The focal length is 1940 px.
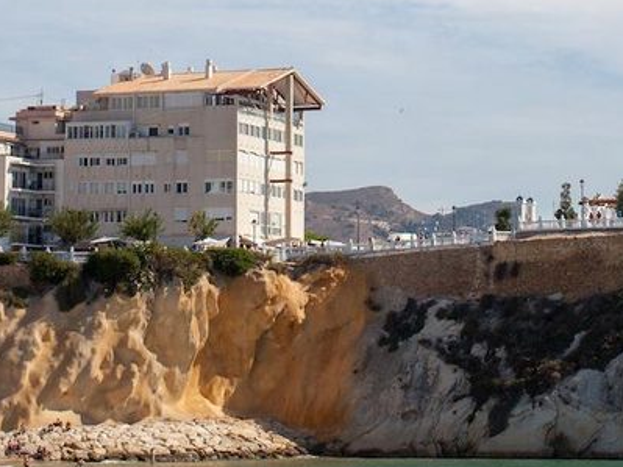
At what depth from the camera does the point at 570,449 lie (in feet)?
261

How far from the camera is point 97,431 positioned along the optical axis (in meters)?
80.4

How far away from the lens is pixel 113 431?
8025cm

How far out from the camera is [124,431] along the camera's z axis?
263 feet
